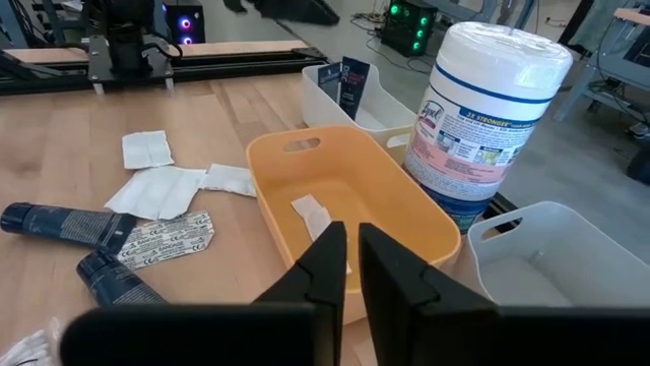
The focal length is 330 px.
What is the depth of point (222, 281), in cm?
30.6
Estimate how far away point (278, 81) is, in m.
0.646
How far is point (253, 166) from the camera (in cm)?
35.5
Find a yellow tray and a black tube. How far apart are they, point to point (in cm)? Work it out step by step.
Yellow tray: at (341, 171), depth ≈ 41.6 cm
Black tube: at (93, 229), depth ≈ 31.6 cm
Gap across the image ≈ 25.1 cm
Depth gap = 41.6 − 31.6 = 10.0 cm
Straight-line distance = √(gap across the image² + depth gap²) = √(25.1² + 10.0²) = 27.0 cm
